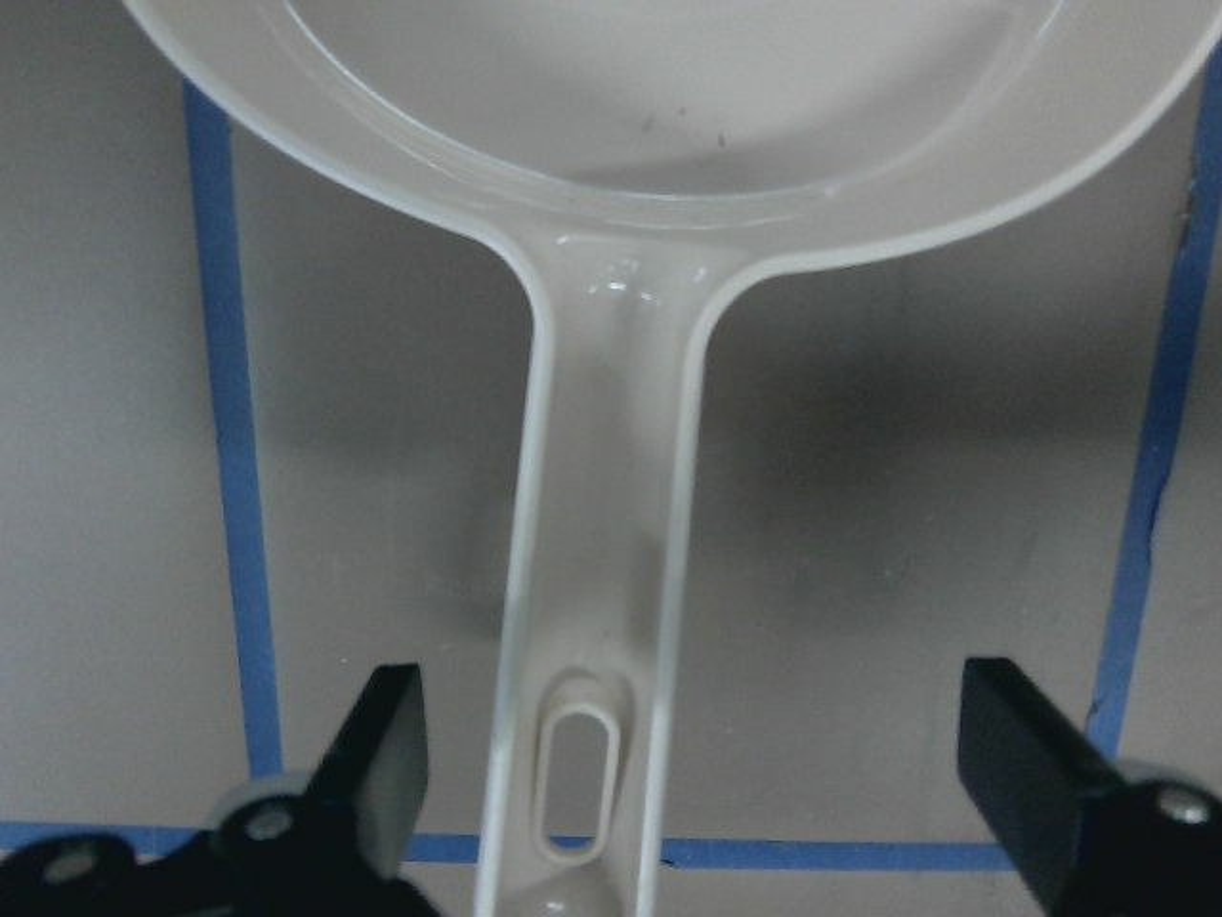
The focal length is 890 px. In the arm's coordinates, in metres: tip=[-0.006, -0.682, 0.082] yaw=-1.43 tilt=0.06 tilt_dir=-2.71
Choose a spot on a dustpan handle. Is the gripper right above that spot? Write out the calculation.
Dustpan handle: pixel (583, 631)
Where the gripper would land: (687, 642)
Gap right in the picture ≈ -0.020 m
Gap up in the picture ≈ 0.005 m
Picture right, in the arm's axes = (cos(yaw), sin(yaw)) = (cos(-1.43), sin(-1.43)) = (0.140, -0.990)
Picture up, in the arm's axes = (-sin(yaw), cos(yaw)) = (0.990, 0.140)
Move = gap right × picture right + gap up × picture up = -0.020 × (0.140, -0.990) + 0.005 × (0.990, 0.140) = (0.002, 0.021) m
Goal = tip + move = (-0.006, -0.682) + (0.002, 0.021) = (-0.004, -0.661) m
Length of the move = √(0.002² + 0.021²) = 0.021 m
Lined up (within 0.02 m)? 0.021 ≥ 0.02, so no
